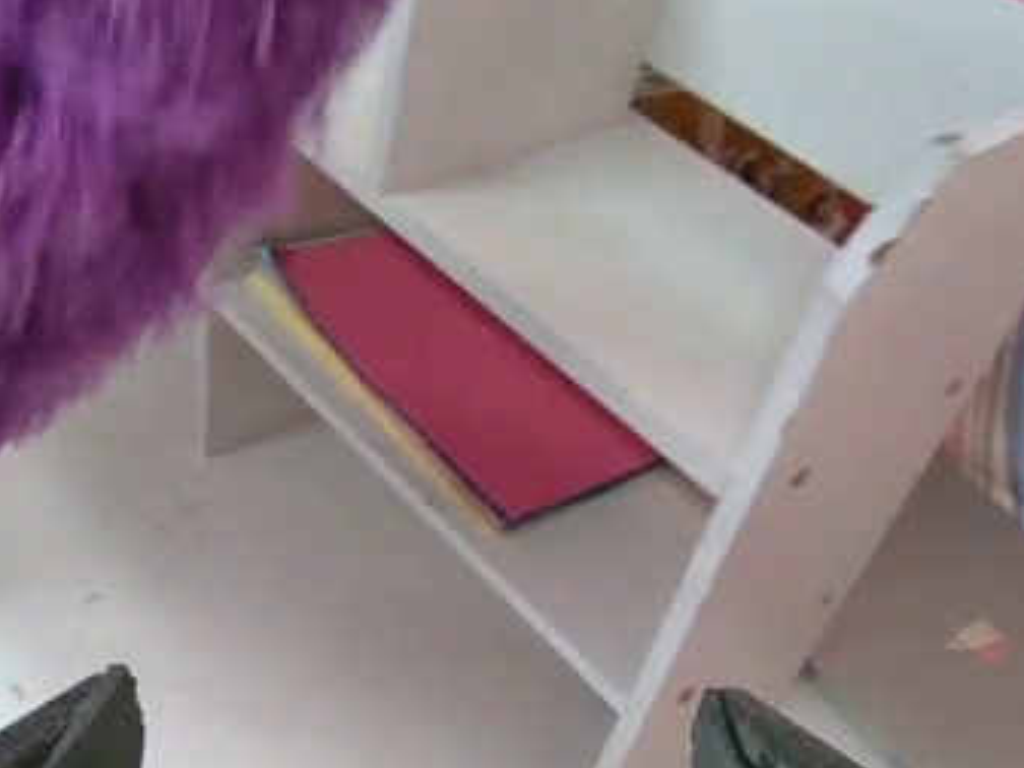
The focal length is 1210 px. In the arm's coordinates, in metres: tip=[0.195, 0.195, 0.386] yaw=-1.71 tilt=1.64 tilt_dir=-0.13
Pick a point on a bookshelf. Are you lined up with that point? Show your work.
Bookshelf: at (498, 50)
Where the gripper would land if lowered straight down: below the image
Offset right in the image ≈ 0.035 m
Offset up in the image ≈ 0.364 m
Image right, in the arm's axes = (cos(yaw), sin(yaw)) = (cos(-1.71), sin(-1.71)) = (-0.139, -0.990)
Image up, in the arm's axes = (-sin(yaw), cos(yaw)) = (0.990, -0.139)
Move = offset right × image right + offset up × image up = 0.035 × (-0.139, -0.990) + 0.364 × (0.990, -0.139) = (0.355, -0.085) m
New position = tip + move = (0.195, 0.195) + (0.355, -0.085) = (0.550, 0.110) m
Length of the move = √(0.355² + (-0.085)²) = 0.365 m
Lined up (within 0.02 m)? 0.365 ≥ 0.02, so no
